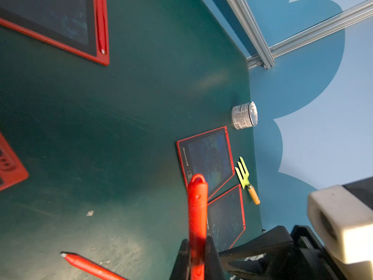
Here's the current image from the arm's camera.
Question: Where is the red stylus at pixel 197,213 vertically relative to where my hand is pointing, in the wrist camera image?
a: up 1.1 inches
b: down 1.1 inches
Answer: a

